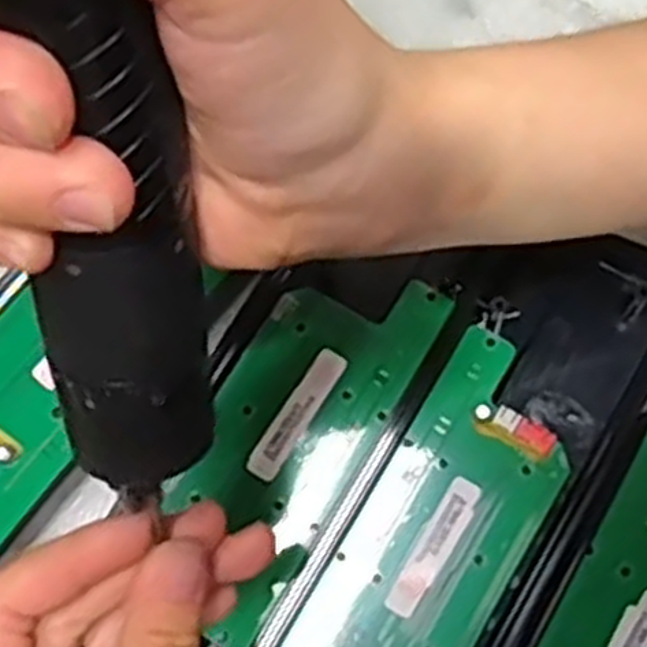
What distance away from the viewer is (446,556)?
333 millimetres

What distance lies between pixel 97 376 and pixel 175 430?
0.021 metres

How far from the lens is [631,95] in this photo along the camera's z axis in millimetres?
250

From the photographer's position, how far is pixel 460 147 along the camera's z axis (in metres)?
0.216

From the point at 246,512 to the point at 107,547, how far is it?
8.9cm

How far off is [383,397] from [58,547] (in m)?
0.132

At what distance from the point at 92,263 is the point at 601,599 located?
212 millimetres

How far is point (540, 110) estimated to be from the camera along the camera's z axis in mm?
229

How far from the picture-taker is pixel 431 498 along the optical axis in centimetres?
33.9

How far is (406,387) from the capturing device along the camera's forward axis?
0.352 metres

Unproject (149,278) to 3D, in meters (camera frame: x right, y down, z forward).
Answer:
(-0.034, -0.009, 0.207)

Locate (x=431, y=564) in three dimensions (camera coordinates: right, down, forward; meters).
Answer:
(0.036, 0.079, 0.332)

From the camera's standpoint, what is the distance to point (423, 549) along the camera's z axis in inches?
13.15

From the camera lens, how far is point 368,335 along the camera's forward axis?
35.6 cm

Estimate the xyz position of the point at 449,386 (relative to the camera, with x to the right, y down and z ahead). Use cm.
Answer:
(4.4, 2.2, 35.0)

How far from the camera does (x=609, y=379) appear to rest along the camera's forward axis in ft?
1.153
